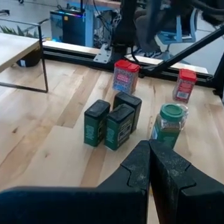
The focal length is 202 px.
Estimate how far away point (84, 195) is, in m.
0.035
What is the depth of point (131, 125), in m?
0.429
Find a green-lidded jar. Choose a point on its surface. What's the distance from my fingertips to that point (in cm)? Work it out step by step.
Where the fingertips would meet: at (146, 149), depth: about 11.0 cm
Green-lidded jar: at (169, 125), depth: about 37.8 cm
Ahead = object depth - fingertip depth = 37.8 - 11.0 = 26.8 cm
Right of the fingertips: about 6.9 cm
Down from the fingertips: about 0.2 cm
Distance = sqrt(ahead^2 + right^2 + down^2) = sqrt(26.8^2 + 6.9^2 + 0.2^2) = 27.7 cm
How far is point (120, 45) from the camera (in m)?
0.669
